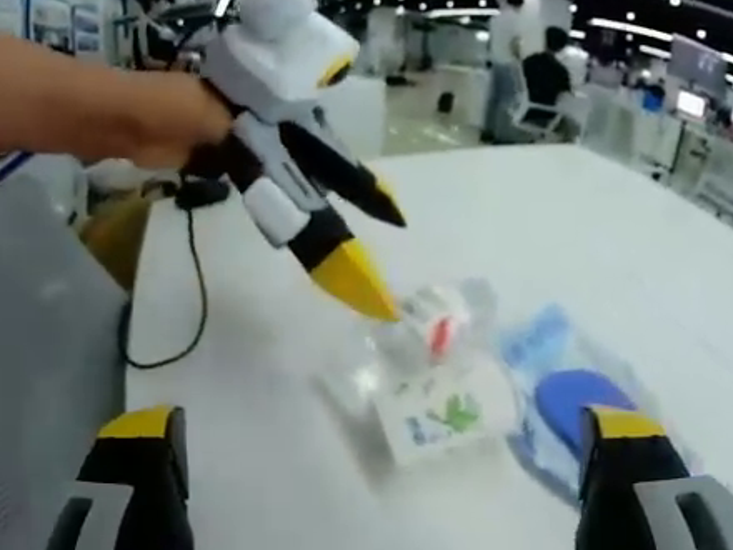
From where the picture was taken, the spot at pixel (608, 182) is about 0.68 m away.
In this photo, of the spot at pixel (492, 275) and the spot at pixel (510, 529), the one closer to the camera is the spot at pixel (510, 529).
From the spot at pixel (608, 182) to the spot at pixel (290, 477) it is 0.87 m.
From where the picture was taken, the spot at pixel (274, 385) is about 0.27 m away.
